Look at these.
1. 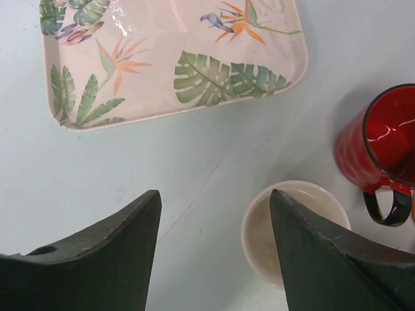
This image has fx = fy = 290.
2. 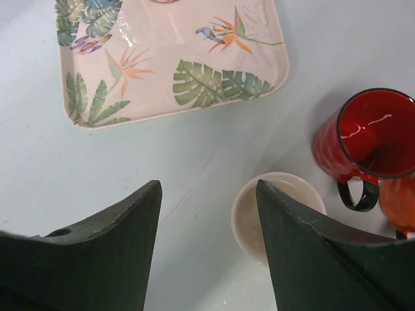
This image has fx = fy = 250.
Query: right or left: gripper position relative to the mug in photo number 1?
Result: left
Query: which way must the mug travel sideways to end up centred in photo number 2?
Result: left
